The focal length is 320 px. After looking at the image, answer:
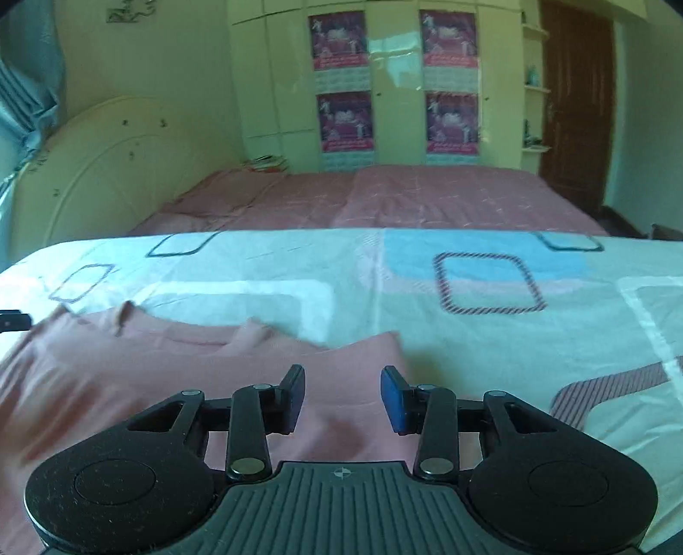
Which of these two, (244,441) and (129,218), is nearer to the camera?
(244,441)

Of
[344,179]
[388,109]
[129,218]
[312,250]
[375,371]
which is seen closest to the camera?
[375,371]

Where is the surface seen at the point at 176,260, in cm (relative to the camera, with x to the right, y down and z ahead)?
(-22.6, -2.6, 40.3)

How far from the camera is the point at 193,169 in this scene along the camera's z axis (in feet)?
5.461

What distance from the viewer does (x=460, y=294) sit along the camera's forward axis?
0.285 m

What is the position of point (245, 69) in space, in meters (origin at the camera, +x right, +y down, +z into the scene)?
(-0.707, -1.556, 1.956)

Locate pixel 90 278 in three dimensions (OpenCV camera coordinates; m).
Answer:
(-0.397, -0.006, 0.396)

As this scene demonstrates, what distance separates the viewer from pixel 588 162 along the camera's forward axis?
2205 millimetres

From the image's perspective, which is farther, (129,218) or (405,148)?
(405,148)

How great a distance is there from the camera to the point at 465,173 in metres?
1.495

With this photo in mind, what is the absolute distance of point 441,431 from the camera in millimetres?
68

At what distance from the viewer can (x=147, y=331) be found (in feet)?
0.900

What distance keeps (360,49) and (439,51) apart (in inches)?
21.02

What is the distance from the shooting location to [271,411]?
8.8 cm

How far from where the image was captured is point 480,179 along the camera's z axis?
4.563 feet

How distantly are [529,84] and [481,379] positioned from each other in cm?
264.6

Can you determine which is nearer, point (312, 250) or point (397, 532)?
point (397, 532)

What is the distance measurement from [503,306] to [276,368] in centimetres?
20.2

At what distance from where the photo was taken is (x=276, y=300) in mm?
303

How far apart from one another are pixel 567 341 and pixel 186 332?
0.335 meters

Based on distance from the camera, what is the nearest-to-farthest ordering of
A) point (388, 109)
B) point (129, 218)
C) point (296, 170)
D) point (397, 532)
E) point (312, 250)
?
point (397, 532), point (312, 250), point (129, 218), point (388, 109), point (296, 170)

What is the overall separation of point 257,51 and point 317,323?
7.901 ft

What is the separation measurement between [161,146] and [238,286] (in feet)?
4.851
